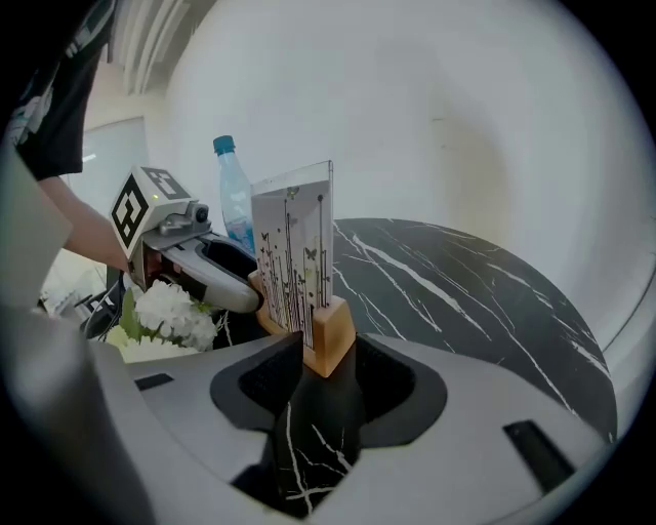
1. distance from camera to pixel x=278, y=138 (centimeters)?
49.1 cm
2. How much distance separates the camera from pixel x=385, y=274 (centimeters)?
21.7 cm
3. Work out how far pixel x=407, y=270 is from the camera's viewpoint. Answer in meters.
0.217 m
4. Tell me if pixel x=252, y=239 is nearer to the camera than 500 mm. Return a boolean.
True
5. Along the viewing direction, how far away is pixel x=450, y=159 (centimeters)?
29.7 cm
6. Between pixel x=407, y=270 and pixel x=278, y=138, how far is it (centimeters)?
63.5 cm
